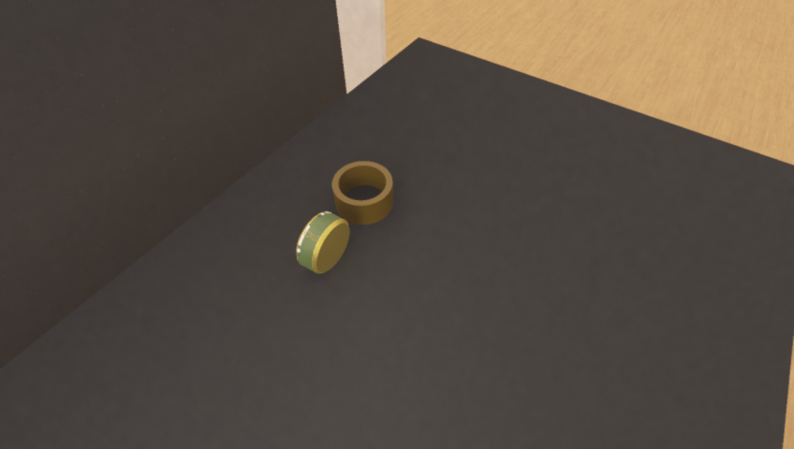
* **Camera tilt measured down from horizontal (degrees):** 53
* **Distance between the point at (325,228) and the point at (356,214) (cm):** 9.9
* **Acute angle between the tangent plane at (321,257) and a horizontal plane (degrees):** 89
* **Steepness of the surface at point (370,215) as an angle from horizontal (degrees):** 90
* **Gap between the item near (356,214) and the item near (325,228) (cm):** 3.1
